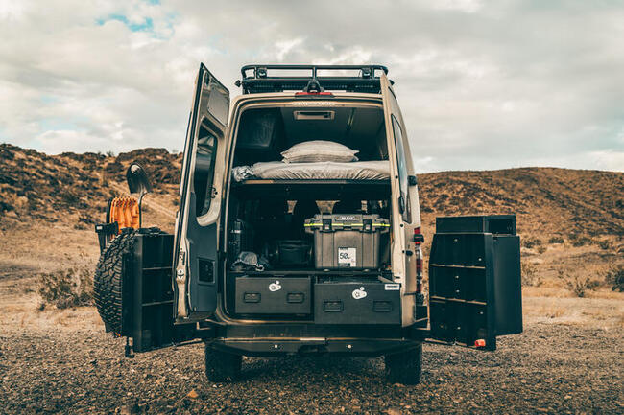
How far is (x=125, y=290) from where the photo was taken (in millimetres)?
3570

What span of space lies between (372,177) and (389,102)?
65 centimetres

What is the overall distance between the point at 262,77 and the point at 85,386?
342 centimetres

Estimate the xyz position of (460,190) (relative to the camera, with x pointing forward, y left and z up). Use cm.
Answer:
(3850, -1162, 135)

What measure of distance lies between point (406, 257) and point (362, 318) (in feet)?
2.05

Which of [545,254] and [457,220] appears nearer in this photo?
[457,220]

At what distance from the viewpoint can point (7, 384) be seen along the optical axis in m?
4.40

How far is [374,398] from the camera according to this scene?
13.2 ft

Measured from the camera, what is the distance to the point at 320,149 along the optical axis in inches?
180

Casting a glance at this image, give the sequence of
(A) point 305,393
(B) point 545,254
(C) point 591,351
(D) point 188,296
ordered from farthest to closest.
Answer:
1. (B) point 545,254
2. (C) point 591,351
3. (A) point 305,393
4. (D) point 188,296

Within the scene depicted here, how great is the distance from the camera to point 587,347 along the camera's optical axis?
5.86 metres

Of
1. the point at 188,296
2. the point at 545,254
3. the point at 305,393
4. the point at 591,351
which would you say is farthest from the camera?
the point at 545,254

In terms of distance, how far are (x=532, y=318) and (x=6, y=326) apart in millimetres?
7858

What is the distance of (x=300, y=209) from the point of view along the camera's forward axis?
589 centimetres

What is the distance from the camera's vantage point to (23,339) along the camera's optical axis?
20.2ft

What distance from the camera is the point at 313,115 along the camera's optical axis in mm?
5012

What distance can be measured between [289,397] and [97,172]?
111 feet

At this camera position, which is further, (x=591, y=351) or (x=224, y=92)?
(x=591, y=351)

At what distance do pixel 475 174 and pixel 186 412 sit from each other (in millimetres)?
42179

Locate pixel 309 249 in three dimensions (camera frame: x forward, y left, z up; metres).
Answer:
(5.15, 0.03, -0.44)

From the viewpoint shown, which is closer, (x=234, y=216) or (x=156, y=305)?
(x=156, y=305)

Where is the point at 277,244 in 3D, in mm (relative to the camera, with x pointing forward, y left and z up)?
(5258, 365, -401)

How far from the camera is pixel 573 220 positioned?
114ft
